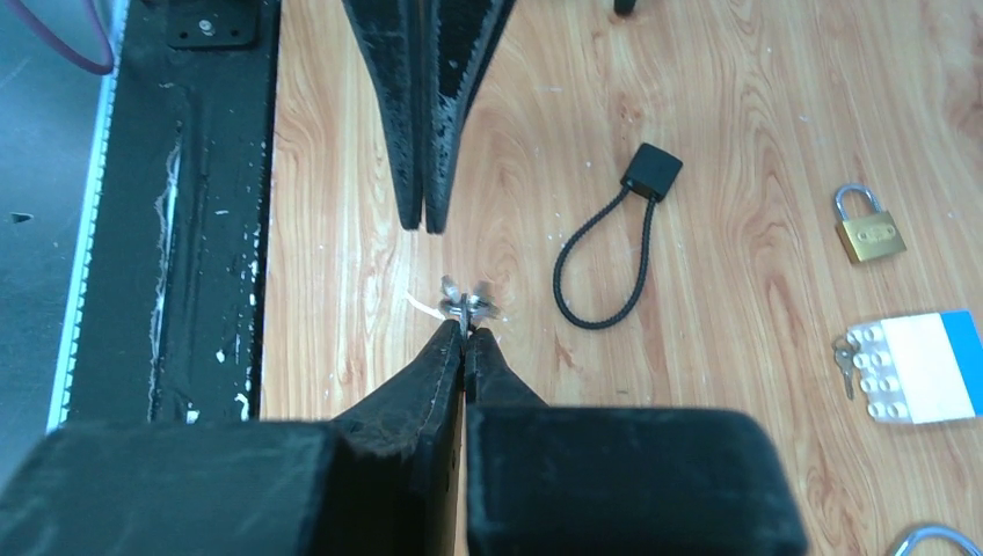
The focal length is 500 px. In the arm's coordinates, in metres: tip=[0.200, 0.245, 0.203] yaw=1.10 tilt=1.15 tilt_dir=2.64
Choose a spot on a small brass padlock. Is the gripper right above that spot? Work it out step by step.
Small brass padlock: pixel (872, 240)
Where the gripper would land: (464, 377)
Gap right in the picture ~ 0.286 m
Gap up in the picture ~ 0.092 m
Picture right, in the arm's axes = (cos(yaw), sin(yaw)) = (cos(1.10), sin(1.10)) = (0.454, 0.891)
Picture up, in the arm's axes = (-sin(yaw), cos(yaw)) = (-0.891, 0.454)
Move = gap right * picture right + gap up * picture up = 0.286 * (0.454, 0.891) + 0.092 * (-0.891, 0.454) = (0.048, 0.297) m
New position = tip + move = (0.200, 0.245) + (0.048, 0.297) = (0.248, 0.542) m
Length of the move = sqrt(0.048**2 + 0.297**2) = 0.301 m
Lined up (within 0.02 m)? 0.301 >= 0.02, so no
